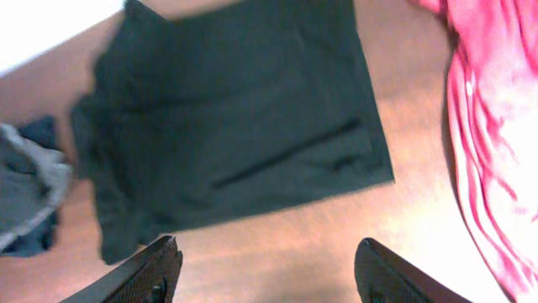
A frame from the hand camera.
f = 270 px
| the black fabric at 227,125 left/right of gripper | Left. |
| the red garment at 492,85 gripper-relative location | Right: 28.2 centimetres, then up: 0.5 centimetres, then forward: 27.4 centimetres. |
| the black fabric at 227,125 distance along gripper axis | 38.6 centimetres. |
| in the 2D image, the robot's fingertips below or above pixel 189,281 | Above. |
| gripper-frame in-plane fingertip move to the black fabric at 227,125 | Left: 7.2 centimetres, then down: 8.9 centimetres. |
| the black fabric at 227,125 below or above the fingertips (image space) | Above. |
